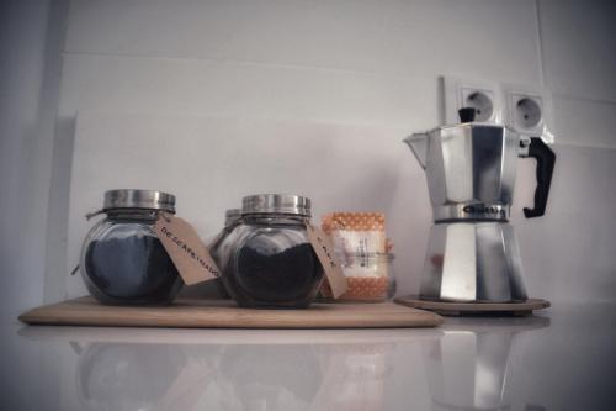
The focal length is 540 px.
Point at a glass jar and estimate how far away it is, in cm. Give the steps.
Location: (129, 251)
Endpoints: (129, 304), (131, 190)
Size in pixels = √((131 - 129)² + (304 - 190)²) = 114 px
Physical size ≈ 11.1 cm
Depth = focal length · physical size / size in pixels = 540 · 11.1 / 114 = 52.6 cm
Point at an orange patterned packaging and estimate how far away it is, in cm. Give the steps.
Location: (361, 254)
Endpoints: (350, 212), (373, 300)
Size in pixels = √((373 - 350)² + (300 - 212)²) = 91 px
Physical size ≈ 10.6 cm
Depth = focal length · physical size / size in pixels = 540 · 10.6 / 91 = 62.9 cm
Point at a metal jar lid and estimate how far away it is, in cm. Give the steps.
Location: (138, 200)
Endpoints: (105, 199), (174, 201)
Size in pixels = √((174 - 105)² + (201 - 199)²) = 69 px
Physical size ≈ 6.9 cm
Depth = focal length · physical size / size in pixels = 540 · 6.9 / 69 = 54.0 cm
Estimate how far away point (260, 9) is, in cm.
73.9
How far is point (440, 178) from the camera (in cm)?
62.5
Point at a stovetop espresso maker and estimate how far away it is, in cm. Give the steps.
Location: (476, 207)
Endpoints: (471, 301), (473, 109)
Size in pixels = √((473 - 471)² + (301 - 109)²) = 192 px
Physical size ≈ 21.6 cm
Depth = focal length · physical size / size in pixels = 540 · 21.6 / 192 = 60.8 cm
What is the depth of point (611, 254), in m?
0.779
